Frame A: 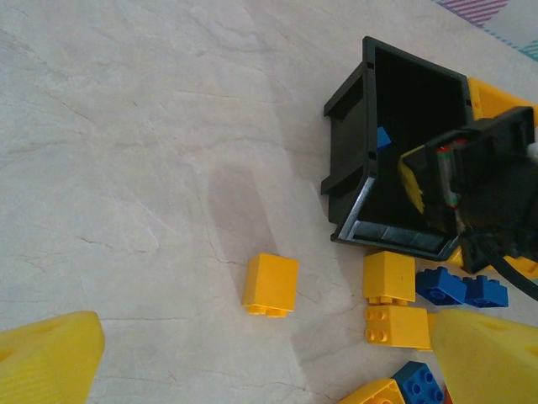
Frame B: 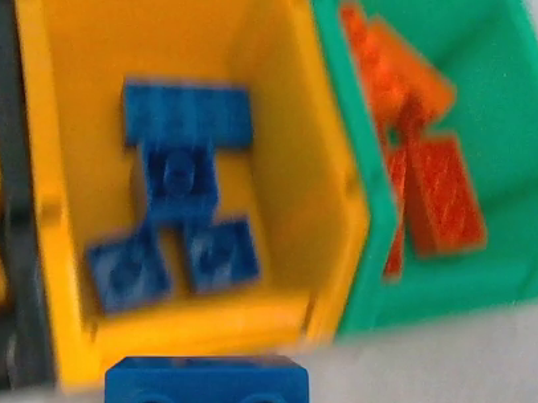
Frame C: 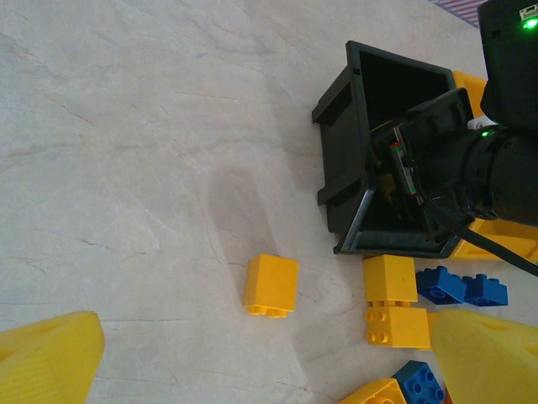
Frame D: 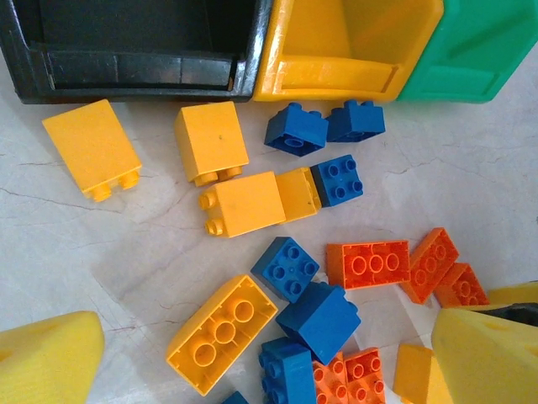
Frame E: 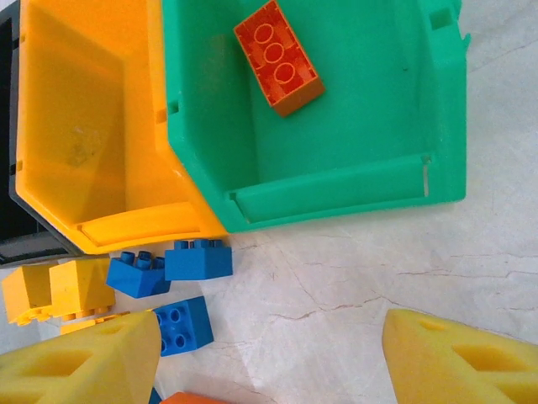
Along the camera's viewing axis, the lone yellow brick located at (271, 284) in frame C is 24.3 cm out.
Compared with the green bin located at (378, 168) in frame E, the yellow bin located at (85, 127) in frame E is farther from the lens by 9.3 cm.
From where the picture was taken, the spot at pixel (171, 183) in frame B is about 22.2 cm away.
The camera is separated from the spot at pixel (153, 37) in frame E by 16.7 cm.
